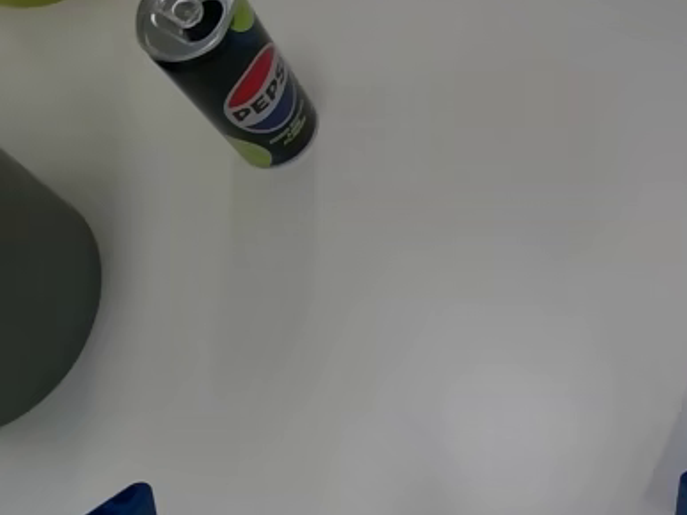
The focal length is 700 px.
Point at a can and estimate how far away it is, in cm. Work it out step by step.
Pixel: (199, 27)
Opposite edges: (193, 100), (266, 32)
Apparent size = √((266 - 193)² + (100 - 32)²) = 100 px
Actual size ≈ 4.8 cm
Distance = focal length × actual size / apparent size = 700 × 4.8 / 100 = 33.6 cm
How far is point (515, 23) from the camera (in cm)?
40.4
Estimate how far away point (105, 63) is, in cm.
46.1
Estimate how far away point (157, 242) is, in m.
0.41
